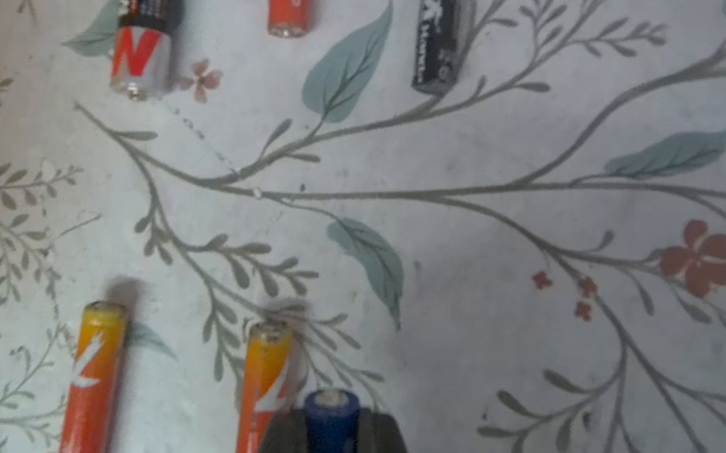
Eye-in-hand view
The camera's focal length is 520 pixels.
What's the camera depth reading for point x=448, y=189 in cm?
In camera coordinates, point x=448, y=189 has a depth of 12.8 cm.
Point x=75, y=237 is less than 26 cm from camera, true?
yes
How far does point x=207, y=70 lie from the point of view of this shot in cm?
The range from the camera to point x=207, y=70 is 13.1 cm.
